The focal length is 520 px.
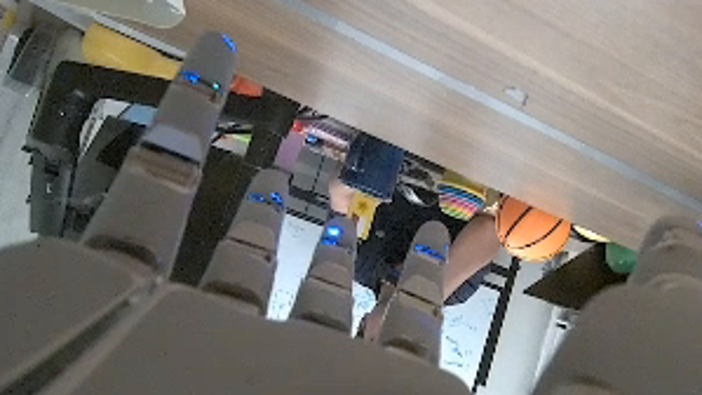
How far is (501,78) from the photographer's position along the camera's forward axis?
0.306 m

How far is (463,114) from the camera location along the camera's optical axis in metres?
0.394

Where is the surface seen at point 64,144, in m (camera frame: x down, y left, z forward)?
(-0.057, 0.329, 0.662)

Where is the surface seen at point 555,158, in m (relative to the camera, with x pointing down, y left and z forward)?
(-0.030, -0.173, 0.416)

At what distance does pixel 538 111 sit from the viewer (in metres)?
0.330

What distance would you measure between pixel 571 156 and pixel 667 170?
2.84 inches

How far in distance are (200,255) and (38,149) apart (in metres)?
0.228

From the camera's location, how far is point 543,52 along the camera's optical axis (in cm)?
25.5

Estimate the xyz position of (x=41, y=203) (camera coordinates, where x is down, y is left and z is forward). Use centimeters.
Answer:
(0.8, 41.6, 77.7)

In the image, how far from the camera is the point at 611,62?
0.777ft

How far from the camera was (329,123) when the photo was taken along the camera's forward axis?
801mm

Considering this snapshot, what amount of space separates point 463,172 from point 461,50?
0.317 metres

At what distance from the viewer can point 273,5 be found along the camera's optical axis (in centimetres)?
33.9

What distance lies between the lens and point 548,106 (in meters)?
0.317

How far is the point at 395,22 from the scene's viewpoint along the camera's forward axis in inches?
11.42
